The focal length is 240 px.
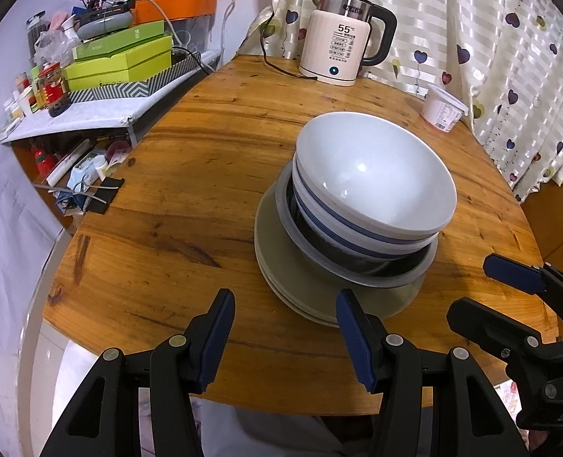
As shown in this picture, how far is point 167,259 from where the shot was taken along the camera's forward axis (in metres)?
0.185

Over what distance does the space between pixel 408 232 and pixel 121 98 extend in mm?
543

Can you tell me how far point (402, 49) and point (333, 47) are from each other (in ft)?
1.061

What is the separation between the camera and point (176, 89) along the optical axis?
0.443 m

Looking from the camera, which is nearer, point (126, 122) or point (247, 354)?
point (247, 354)

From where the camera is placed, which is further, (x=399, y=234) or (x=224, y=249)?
(x=224, y=249)

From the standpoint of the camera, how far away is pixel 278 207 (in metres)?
0.149

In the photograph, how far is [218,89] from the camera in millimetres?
379

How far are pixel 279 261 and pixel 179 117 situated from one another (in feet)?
0.946

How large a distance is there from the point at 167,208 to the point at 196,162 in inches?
2.82

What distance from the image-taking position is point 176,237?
198 millimetres

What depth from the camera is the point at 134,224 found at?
199 millimetres

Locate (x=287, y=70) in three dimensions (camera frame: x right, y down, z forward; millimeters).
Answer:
(14, -391, 492)

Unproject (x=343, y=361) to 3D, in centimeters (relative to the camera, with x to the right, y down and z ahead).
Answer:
(4.7, 10.1, 15.5)

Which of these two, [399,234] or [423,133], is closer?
[399,234]

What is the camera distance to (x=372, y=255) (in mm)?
125

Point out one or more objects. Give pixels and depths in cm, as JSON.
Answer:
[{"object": "round wooden table", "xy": [177, 214], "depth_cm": 21.2}, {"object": "white lidded tub", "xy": [441, 107], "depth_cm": 40.0}, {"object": "electric kettle", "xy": [342, 42], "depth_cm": 38.4}, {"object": "blue-striped bowl", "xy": [324, 222], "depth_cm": 12.3}, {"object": "white bowl", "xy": [378, 177], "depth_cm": 16.9}, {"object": "metal bowl", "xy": [362, 272], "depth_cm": 13.9}]

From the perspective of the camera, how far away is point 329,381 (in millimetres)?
146
